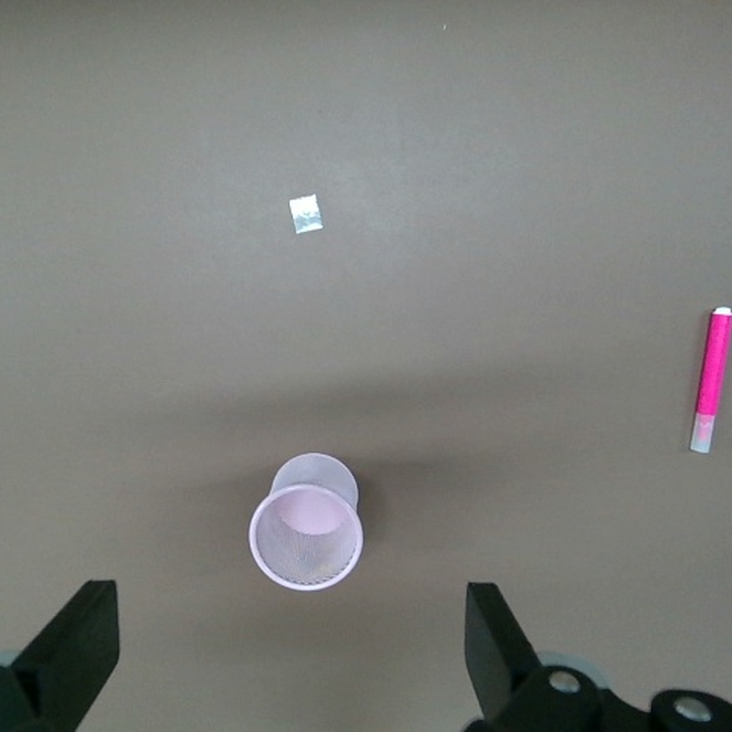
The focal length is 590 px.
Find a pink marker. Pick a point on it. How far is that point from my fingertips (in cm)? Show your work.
Where the fingertips would meet: at (293, 596), depth ≈ 16.4 cm
Pink marker: at (720, 321), depth ≈ 51.4 cm
Ahead = object depth - fingertip depth = 51.4 - 16.4 = 35.0 cm
Right of the fingertips ≈ 35.2 cm
Down from the fingertips ≈ -10.8 cm
Total distance = √(ahead² + right² + down²) = √(35.0² + 35.2² + (-10.8)²) = 50.8 cm
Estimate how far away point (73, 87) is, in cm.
50.9
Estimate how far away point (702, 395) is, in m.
0.53
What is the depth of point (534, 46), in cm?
49.0
